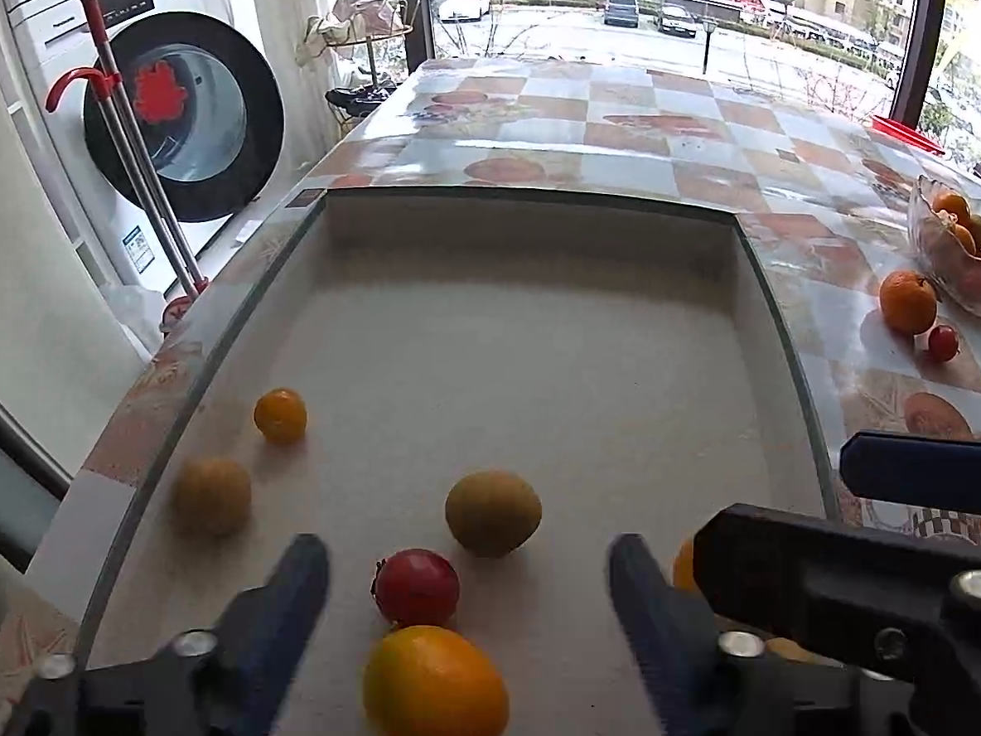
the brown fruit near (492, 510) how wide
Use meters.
Maybe 0.024 metres.

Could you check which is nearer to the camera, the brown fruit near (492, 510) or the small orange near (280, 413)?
Pretty sure it's the brown fruit.

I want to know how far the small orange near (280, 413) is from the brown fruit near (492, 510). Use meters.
Around 0.089 metres.

